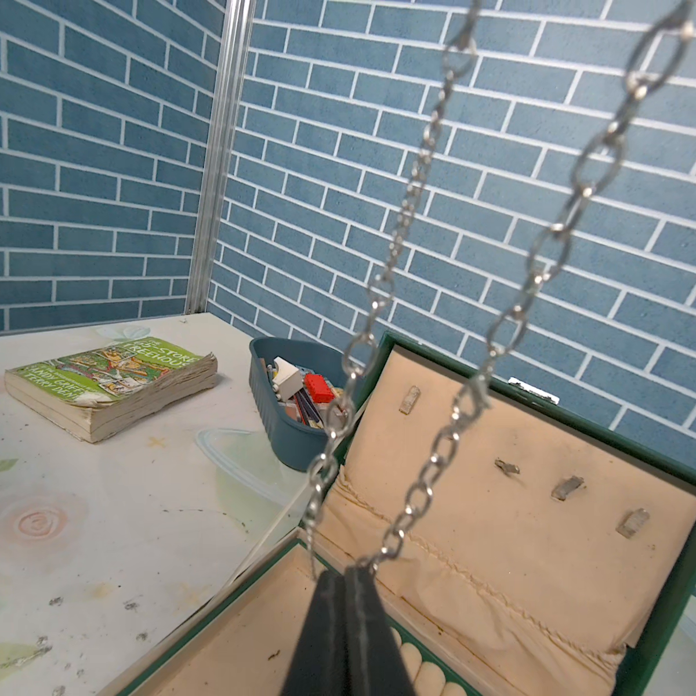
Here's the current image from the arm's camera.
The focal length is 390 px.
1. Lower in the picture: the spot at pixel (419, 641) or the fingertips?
the spot at pixel (419, 641)
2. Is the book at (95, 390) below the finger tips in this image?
no
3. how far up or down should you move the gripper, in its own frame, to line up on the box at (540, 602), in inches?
down 6.7 inches
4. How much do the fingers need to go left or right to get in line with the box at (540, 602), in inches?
right 5.5 inches
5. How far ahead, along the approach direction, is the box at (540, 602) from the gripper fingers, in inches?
approx. 4.3 inches
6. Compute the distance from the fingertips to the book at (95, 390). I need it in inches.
approx. 16.9 inches
